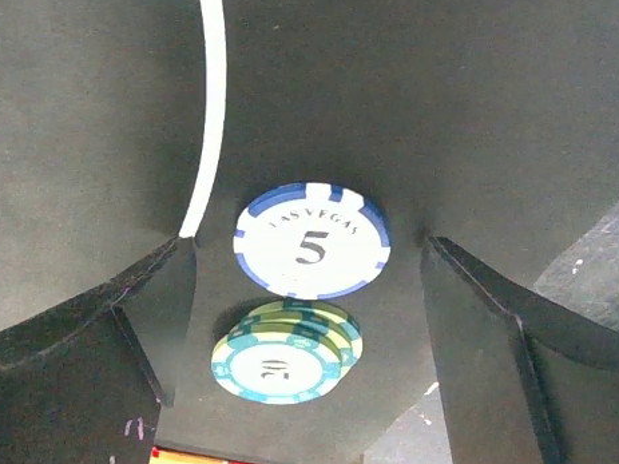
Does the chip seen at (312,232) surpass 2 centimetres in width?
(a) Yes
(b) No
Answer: a
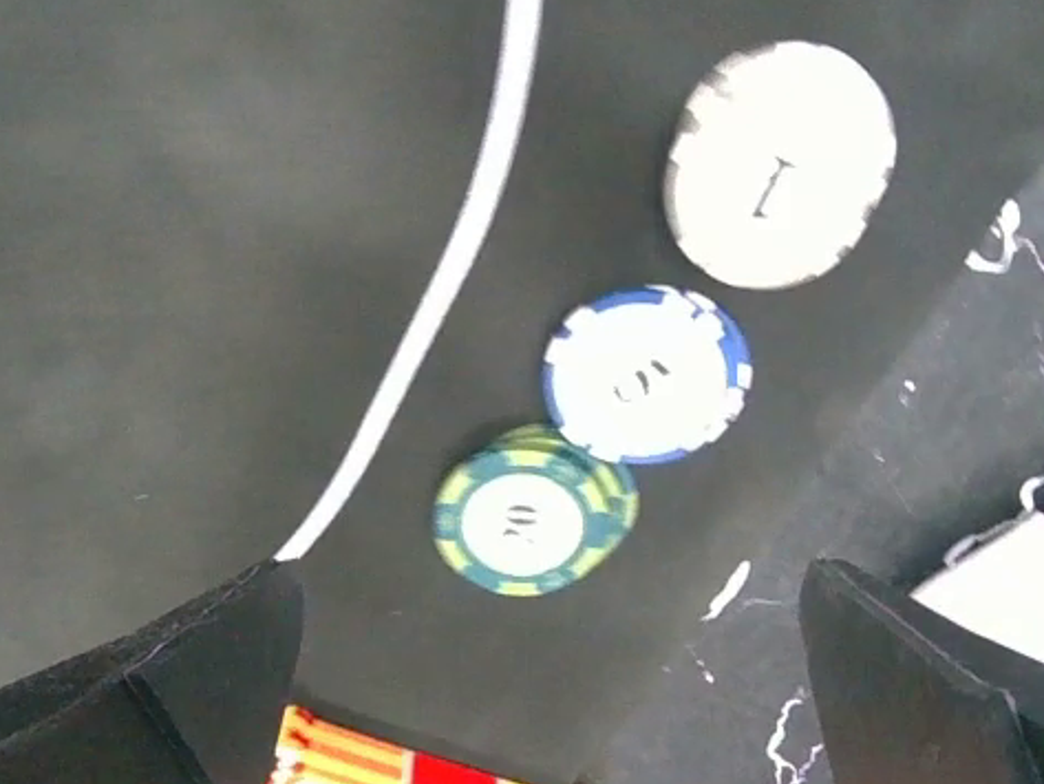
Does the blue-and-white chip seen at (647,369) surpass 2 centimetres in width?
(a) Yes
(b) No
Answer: a
